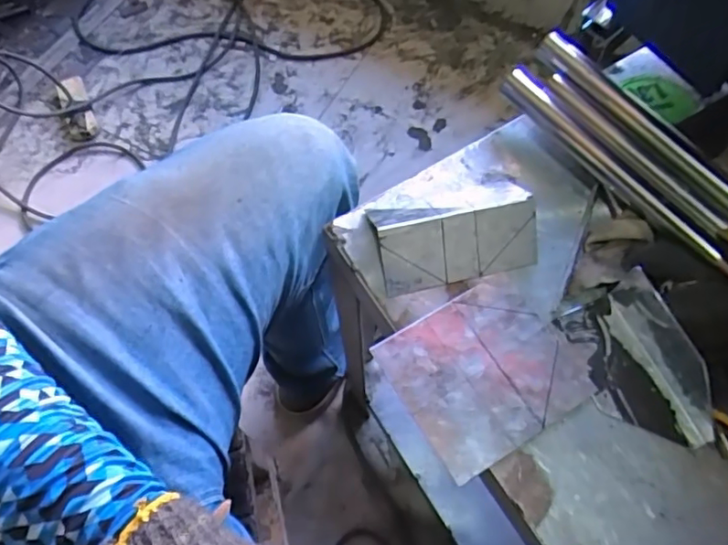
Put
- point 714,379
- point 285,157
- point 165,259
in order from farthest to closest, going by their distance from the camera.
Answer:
point 285,157 → point 165,259 → point 714,379

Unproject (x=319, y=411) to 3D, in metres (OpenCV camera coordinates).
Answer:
(-0.065, 0.204, 0.853)

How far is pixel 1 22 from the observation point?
3.700 ft

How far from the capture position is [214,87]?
42.79 inches

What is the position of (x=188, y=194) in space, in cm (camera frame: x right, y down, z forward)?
(-12.1, -5.4, 39.8)

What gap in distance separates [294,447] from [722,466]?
2.078 ft

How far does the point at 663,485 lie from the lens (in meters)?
0.317

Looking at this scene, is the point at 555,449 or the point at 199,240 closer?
the point at 555,449

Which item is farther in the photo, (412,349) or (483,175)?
(483,175)

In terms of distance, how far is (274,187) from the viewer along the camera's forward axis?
0.420 m

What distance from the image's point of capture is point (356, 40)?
112.1 centimetres

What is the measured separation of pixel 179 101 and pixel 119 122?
4.55 inches

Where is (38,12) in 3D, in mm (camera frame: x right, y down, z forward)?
(-648, -519, 1152)

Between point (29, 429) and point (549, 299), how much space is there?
0.287 m

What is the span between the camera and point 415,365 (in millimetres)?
345

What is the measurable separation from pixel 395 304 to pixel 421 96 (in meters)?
0.791

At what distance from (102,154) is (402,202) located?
0.811 m

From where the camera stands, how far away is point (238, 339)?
389 mm

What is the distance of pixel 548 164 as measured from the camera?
15.76 inches

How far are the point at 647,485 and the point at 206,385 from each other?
26.4 cm

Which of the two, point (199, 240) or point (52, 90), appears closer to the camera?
point (199, 240)

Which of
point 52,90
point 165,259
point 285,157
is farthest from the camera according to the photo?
point 52,90

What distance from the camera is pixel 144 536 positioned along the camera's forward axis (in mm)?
224
